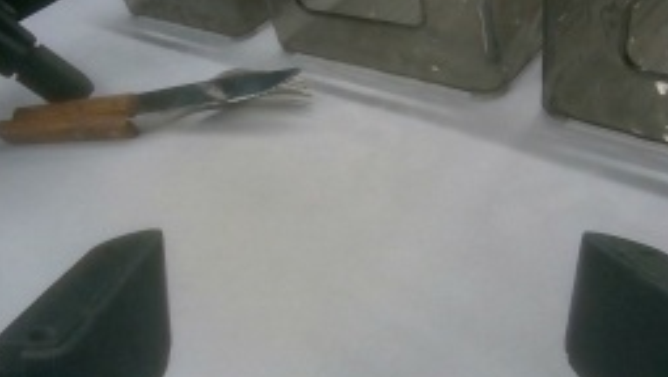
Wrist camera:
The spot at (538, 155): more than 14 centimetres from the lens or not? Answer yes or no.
yes

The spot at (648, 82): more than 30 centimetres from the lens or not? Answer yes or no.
no

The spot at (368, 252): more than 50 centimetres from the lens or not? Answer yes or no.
no

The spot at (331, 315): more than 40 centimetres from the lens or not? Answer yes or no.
no

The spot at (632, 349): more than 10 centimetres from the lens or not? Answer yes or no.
no

